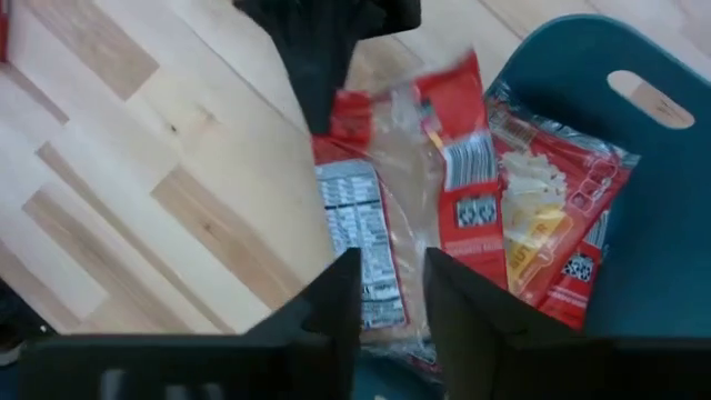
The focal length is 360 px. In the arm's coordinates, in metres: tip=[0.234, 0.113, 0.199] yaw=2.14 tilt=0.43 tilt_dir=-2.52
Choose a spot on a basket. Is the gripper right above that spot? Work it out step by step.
Basket: at (656, 267)
Spot straight below the gripper: (373, 239)
Error right in the picture ≈ 0.211 m
Error up in the picture ≈ -0.019 m
Picture right, in the arm's axes = (cos(yaw), sin(yaw)) = (cos(2.14), sin(2.14)) = (-0.539, 0.842)
Picture up, in the arm's axes = (-sin(yaw), cos(yaw)) = (-0.842, -0.539)
Move = error right · picture right + error up · picture up = 0.211 · (-0.539, 0.842) + (-0.019) · (-0.842, -0.539) = (-0.098, 0.188) m
Goal = tip + move = (0.234, 0.113) + (-0.098, 0.188) = (0.136, 0.301) m
Distance to move = √((-0.098)² + 0.188²) = 0.212 m
Lined up (within 0.02 m)? 0.212 ≥ 0.02, so no
